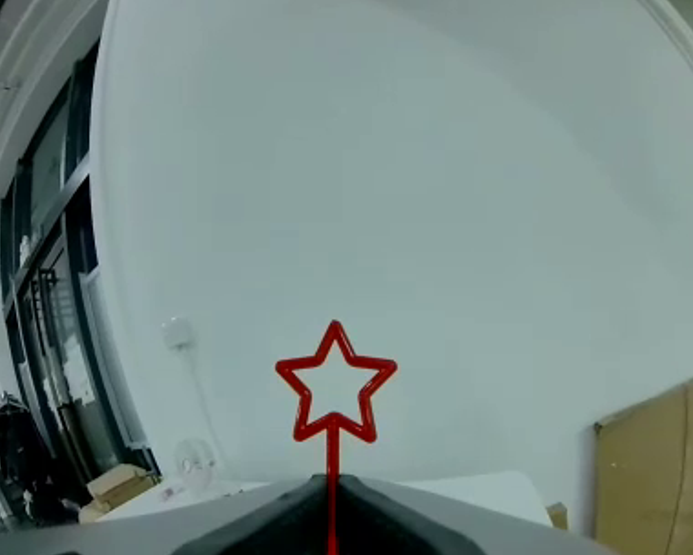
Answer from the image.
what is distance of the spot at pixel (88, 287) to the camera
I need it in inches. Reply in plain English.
The spot at pixel (88, 287) lies at roughly 59.6 inches from the camera.
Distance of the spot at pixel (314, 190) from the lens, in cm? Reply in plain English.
The z-distance from the camera to the spot at pixel (314, 190) is 70.0 centimeters.
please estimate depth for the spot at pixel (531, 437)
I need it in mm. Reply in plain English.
The spot at pixel (531, 437) has a depth from the camera of 503 millimeters.
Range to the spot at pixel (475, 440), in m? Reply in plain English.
The distance from the camera to the spot at pixel (475, 440) is 0.536 meters.
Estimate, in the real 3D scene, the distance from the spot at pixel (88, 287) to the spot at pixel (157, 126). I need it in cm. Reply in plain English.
The spot at pixel (157, 126) lies at a distance from the spot at pixel (88, 287) of about 138.9 centimeters.
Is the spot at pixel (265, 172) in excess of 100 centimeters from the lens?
Nope
